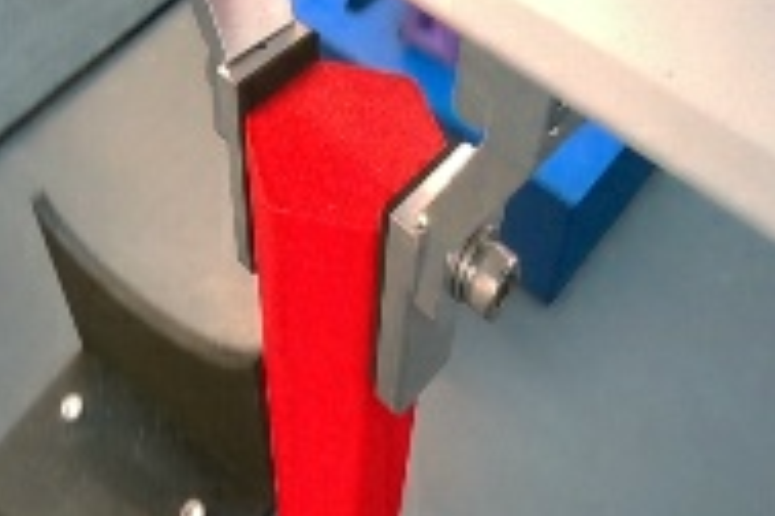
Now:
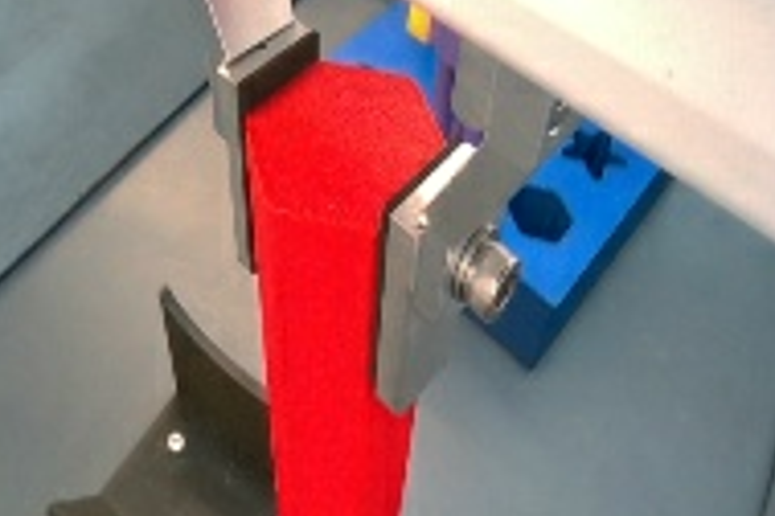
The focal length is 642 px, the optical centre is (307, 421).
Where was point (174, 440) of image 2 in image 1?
[69, 406]
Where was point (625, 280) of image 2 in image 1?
[671, 193]
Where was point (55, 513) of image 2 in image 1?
out of view
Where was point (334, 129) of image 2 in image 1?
moved
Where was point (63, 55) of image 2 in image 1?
out of view
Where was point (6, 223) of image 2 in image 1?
out of view
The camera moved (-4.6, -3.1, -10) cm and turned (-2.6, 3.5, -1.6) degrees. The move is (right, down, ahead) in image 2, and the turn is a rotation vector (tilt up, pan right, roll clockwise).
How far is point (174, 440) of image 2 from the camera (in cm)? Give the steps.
Same point in image 1: (69, 406)
Lens distortion: small
Without the rotation = (69, 406) rotated by (2.6, -3.5, 1.6) degrees = (24, 369)
Disparity in x = 24 − 174 = -150 px
Pixels from centre = 24 − 307 = -283 px
Depth = (focal length × move right − pixels from centre × move ahead) ÷ disparity = (642 × (-4.6) − (-283) × (-10)) ÷ (-150) = (-2953.2 − 2830) ÷ (-150) = -5783.2 ÷ (-150) = 38.6 cm
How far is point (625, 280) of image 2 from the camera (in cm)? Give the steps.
Same point in image 1: (671, 193)
Lens distortion: small, but non-square pixels can throw off triangulation
Depth by eye ≈ 46.8 cm
